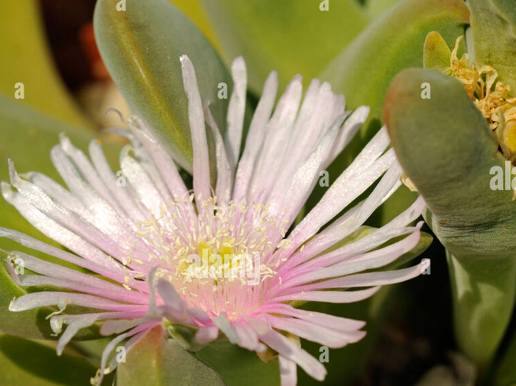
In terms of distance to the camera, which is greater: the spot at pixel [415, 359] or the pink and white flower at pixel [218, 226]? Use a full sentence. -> When the spot at pixel [415, 359] and the pink and white flower at pixel [218, 226] are compared by camera distance, the farther is the spot at pixel [415, 359].
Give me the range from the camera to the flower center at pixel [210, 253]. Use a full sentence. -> The estimated depth of the flower center at pixel [210, 253] from the camera is 5.7 in.
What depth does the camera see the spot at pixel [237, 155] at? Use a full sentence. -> The camera is separated from the spot at pixel [237, 155] by 5.8 in.
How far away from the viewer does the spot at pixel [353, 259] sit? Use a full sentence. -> The camera is separated from the spot at pixel [353, 259] by 5.2 in.
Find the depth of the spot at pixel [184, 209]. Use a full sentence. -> The distance between the lens and the spot at pixel [184, 209] is 5.8 in.
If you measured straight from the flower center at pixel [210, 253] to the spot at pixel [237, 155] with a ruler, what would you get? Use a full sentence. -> The flower center at pixel [210, 253] and the spot at pixel [237, 155] sit about 0.4 in from each other.
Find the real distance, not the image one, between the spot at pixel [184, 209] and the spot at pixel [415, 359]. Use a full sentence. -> The segment joining the spot at pixel [184, 209] and the spot at pixel [415, 359] has a length of 1.7 in.
